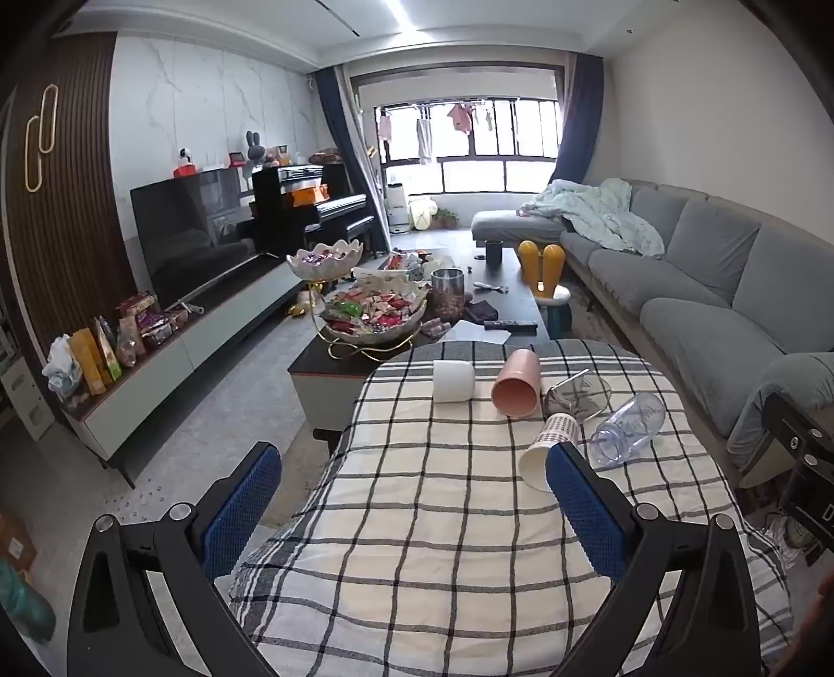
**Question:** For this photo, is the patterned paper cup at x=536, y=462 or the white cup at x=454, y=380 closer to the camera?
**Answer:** patterned paper cup

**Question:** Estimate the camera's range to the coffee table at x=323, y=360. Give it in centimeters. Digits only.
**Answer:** 84.3

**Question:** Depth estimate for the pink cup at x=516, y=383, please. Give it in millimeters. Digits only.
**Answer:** 456

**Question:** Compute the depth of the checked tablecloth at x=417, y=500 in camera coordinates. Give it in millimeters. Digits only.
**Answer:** 367

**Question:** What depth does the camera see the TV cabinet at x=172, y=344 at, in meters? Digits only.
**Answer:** 1.169

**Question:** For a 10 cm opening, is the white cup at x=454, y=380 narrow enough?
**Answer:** yes

